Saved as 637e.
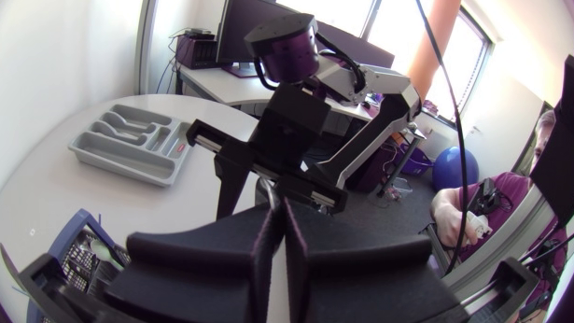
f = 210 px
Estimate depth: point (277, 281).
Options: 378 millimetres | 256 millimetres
378 millimetres

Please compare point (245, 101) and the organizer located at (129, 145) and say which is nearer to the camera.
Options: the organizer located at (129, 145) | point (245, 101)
the organizer located at (129, 145)

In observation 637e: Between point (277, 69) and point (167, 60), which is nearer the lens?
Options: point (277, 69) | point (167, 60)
point (277, 69)

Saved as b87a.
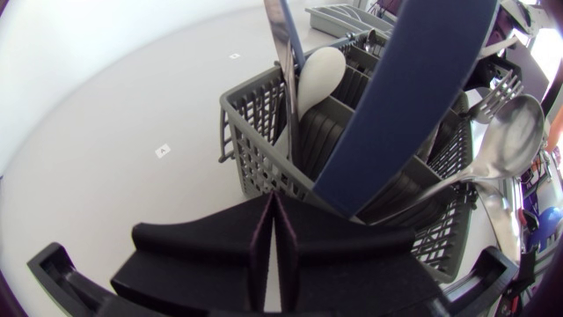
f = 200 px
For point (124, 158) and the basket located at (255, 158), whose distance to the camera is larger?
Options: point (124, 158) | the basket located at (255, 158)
point (124, 158)

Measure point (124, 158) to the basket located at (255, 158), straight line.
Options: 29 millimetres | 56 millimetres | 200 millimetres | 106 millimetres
200 millimetres

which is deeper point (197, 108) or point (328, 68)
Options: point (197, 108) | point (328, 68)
point (197, 108)

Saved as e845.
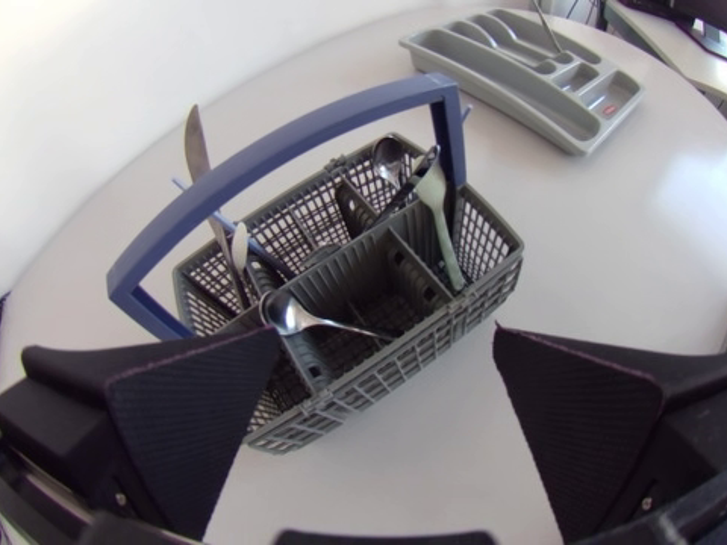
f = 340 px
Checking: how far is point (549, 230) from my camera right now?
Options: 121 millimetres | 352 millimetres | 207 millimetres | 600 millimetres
352 millimetres

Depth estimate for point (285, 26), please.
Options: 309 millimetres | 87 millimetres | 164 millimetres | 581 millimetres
581 millimetres

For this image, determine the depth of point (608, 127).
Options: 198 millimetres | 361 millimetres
361 millimetres

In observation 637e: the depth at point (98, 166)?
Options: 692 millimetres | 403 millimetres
403 millimetres

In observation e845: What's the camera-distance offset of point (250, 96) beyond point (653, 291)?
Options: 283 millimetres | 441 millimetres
283 millimetres

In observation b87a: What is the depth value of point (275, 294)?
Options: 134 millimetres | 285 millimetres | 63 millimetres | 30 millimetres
134 millimetres

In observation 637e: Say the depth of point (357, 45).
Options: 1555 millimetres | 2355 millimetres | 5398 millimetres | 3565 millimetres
1555 millimetres

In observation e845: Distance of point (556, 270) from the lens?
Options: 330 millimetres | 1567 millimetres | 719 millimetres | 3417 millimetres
330 millimetres

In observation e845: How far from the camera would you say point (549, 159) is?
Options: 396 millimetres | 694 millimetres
396 millimetres

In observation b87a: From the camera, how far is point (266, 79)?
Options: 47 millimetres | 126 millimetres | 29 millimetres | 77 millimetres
126 millimetres

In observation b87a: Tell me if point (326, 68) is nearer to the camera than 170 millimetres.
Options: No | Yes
Yes

